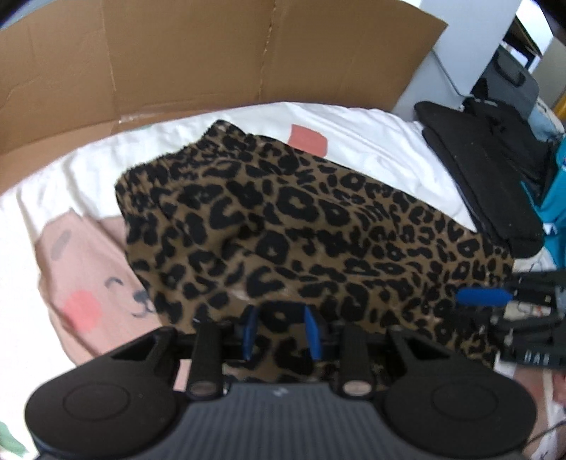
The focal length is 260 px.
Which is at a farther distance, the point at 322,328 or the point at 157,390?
the point at 322,328

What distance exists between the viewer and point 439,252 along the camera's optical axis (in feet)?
0.746

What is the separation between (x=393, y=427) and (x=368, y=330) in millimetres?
150

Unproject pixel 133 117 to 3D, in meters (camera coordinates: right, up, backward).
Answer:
(-0.206, 0.182, -0.287)

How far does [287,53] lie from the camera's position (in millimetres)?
258

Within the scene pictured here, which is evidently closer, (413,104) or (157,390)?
(157,390)

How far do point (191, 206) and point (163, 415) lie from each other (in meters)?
0.157

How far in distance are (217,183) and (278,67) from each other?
0.209 meters

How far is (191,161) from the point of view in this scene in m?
0.206

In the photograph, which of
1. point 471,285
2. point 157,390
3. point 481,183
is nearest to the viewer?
point 157,390

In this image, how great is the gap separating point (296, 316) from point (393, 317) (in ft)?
0.273

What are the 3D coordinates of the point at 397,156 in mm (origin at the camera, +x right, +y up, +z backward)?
(147, 115, -291)

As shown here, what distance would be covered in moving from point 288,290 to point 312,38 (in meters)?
0.293

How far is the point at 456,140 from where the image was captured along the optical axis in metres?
0.320

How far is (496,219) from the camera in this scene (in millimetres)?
269

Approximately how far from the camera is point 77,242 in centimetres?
16.5

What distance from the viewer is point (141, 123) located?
0.981 ft

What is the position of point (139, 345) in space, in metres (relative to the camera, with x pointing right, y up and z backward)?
(-0.049, -0.034, -0.076)

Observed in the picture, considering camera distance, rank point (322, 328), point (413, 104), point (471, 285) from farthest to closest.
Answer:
point (413, 104) → point (471, 285) → point (322, 328)

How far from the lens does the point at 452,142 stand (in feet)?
1.042

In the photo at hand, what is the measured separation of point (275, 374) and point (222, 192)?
0.132m

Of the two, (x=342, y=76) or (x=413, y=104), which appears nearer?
(x=342, y=76)

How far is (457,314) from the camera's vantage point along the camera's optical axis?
206 mm
